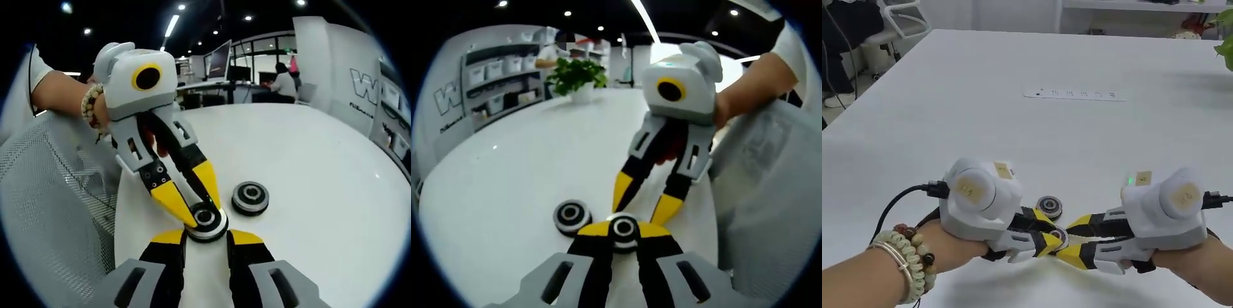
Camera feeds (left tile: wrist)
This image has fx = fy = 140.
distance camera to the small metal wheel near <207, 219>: 117 millimeters
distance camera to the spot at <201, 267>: 95 millimeters
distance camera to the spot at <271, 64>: 2398 millimeters
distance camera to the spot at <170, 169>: 215 millimeters
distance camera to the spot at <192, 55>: 3556 millimeters
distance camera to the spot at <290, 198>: 151 millimeters
